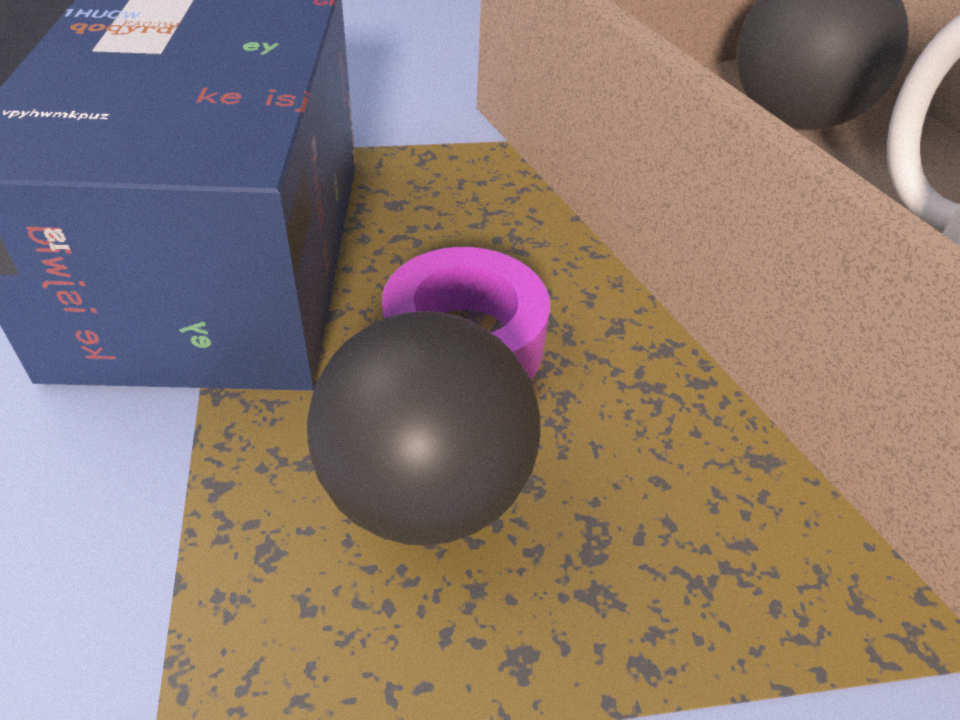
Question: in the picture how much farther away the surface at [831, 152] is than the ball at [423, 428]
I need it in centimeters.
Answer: 17.4 cm

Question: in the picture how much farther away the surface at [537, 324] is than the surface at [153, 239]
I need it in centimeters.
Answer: 3.9 cm

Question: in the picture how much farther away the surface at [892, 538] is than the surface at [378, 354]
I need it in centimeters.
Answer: 3.4 cm

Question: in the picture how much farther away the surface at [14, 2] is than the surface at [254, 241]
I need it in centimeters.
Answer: 192.7 cm

